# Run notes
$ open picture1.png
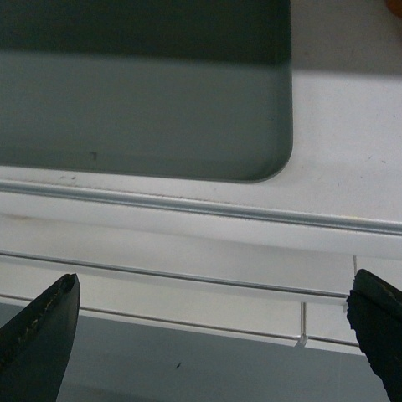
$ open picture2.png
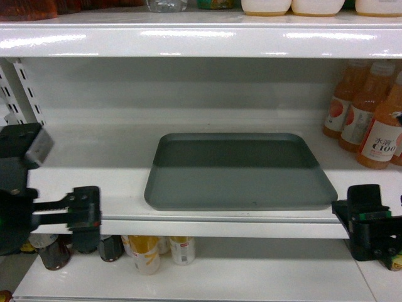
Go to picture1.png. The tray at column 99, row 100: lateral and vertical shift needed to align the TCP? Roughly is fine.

left by 82 millimeters / up by 5 millimeters

